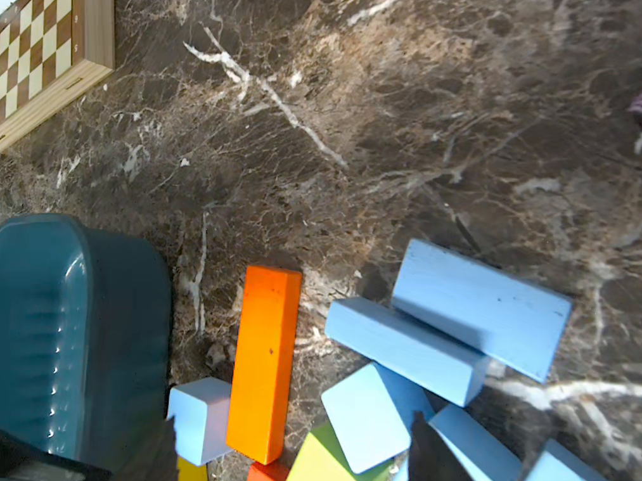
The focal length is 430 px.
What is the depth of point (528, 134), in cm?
17.3
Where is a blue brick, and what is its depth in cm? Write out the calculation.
Position in the image: (490, 310)
Edges: (465, 343), (495, 269)
Size in pixels = √((495 - 465)² + (343 - 269)²) = 80 px
Real size ≈ 2.9 cm
Depth = focal length · real size / size in pixels = 430 · 2.9 / 80 = 15.6 cm
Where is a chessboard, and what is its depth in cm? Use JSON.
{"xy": [42, 54], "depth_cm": 39.1}
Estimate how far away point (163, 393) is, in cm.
28.3
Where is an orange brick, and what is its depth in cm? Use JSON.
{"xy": [270, 286], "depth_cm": 22.3}
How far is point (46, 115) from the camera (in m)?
0.427
